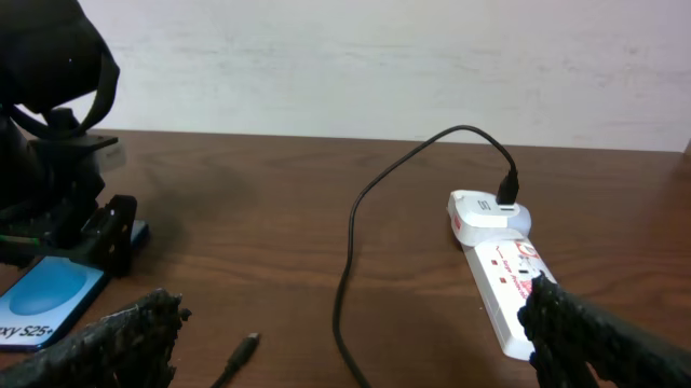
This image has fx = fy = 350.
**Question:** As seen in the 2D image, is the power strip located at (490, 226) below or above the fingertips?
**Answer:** above

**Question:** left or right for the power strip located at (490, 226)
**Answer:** right

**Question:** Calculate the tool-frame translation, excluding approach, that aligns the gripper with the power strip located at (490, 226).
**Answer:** right 13.7 cm, then down 9.4 cm

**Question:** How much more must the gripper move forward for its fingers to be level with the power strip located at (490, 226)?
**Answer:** 21.3 cm

